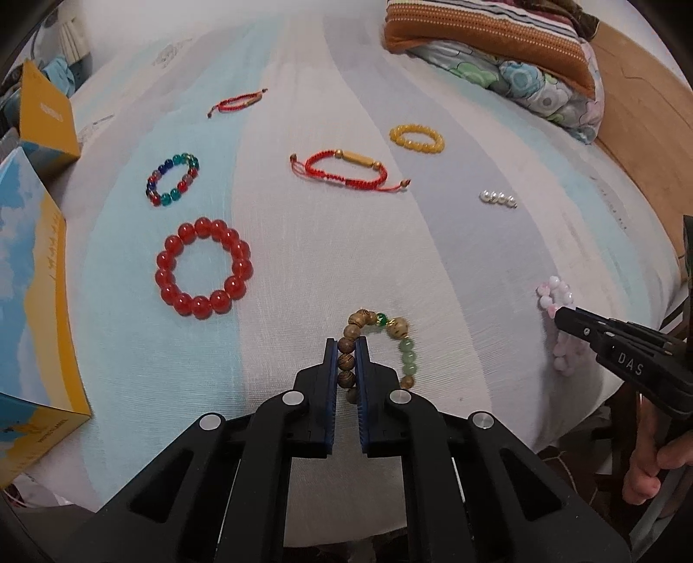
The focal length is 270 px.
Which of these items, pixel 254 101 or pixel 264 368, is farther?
pixel 254 101

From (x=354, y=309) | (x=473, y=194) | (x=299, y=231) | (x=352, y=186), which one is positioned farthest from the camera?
(x=473, y=194)

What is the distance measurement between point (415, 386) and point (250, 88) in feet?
1.515

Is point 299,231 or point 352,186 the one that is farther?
point 352,186

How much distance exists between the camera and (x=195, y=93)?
31.8 cm

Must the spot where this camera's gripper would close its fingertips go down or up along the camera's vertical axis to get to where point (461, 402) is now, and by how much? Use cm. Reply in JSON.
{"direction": "down", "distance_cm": 3.8}

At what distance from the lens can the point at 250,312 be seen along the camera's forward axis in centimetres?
15.6

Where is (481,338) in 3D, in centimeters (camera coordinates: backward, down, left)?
(-16.5, 3.7, -9.5)

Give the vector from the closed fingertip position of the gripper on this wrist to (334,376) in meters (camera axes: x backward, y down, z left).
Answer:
(0.036, -0.002, 0.003)

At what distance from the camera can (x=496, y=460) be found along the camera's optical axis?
48 mm

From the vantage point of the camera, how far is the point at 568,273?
0.212 meters

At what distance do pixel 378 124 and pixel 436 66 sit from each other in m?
0.593

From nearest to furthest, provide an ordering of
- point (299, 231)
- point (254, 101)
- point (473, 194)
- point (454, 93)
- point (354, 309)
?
point (354, 309)
point (299, 231)
point (473, 194)
point (254, 101)
point (454, 93)

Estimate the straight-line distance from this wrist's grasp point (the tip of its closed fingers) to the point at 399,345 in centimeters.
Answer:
4.3

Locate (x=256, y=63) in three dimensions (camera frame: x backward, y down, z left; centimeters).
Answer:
(-40.5, -48.2, 19.1)

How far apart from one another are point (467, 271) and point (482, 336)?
0.052m

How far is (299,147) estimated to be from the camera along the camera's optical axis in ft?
0.768

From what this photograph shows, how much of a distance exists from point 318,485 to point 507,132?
550 millimetres

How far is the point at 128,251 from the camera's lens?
0.162 metres

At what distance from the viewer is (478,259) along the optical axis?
197 millimetres

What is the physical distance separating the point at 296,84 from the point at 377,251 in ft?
1.157

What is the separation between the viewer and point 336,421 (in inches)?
5.24

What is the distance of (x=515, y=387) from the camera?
0.152 metres

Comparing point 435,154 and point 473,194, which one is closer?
point 473,194

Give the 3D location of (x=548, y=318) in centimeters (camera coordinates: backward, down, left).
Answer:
(-18.1, 2.8, -17.6)

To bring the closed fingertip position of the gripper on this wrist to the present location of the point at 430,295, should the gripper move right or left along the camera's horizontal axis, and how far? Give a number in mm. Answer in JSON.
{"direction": "right", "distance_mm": 59}

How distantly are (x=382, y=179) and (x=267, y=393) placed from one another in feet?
0.609
